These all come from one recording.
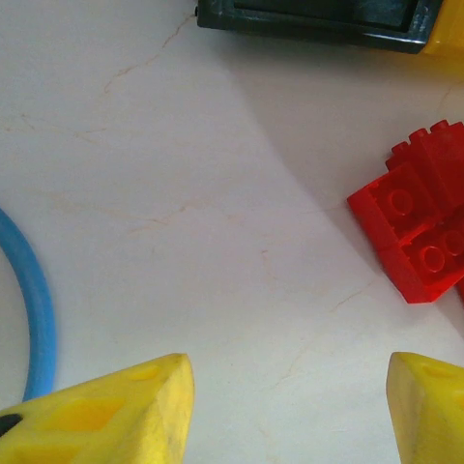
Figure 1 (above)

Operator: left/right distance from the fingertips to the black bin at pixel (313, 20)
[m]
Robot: 0.012 m to the right
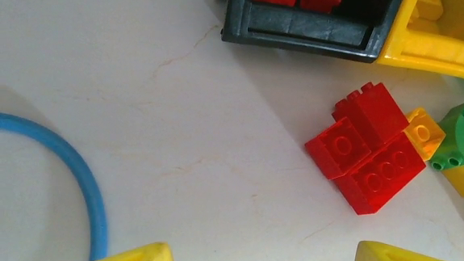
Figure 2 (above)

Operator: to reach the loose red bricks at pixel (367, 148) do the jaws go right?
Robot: yep
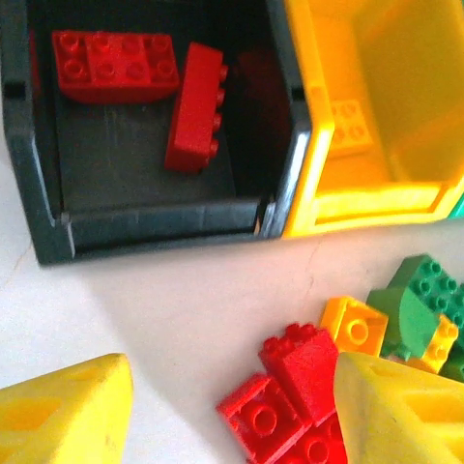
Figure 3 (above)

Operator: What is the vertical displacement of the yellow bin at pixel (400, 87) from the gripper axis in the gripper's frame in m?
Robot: 0.049 m up
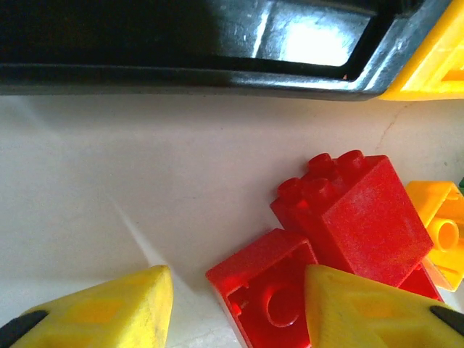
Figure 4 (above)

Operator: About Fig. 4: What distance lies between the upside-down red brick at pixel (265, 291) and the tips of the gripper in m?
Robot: 0.012 m
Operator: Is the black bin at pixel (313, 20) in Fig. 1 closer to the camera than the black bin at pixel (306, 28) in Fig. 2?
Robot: yep
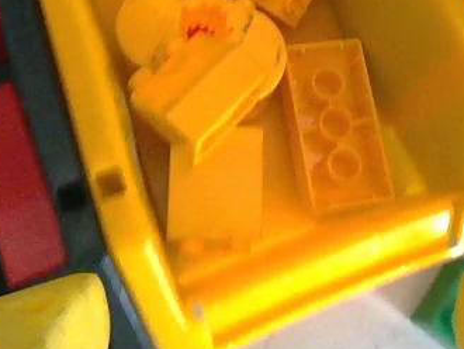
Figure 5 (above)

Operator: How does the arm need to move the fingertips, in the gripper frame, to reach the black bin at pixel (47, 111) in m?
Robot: 0.060 m to the left, 0.007 m up, 0.056 m forward
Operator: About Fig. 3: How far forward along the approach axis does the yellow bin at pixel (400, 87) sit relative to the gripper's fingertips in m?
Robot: 0.205 m
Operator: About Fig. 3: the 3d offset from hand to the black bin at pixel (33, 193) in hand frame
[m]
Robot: 0.075 m to the left, 0.023 m up, 0.065 m forward
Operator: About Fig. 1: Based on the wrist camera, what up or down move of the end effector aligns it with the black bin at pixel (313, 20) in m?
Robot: 0.084 m up
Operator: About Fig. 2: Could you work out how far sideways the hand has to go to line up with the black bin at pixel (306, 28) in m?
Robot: 0.030 m to the right
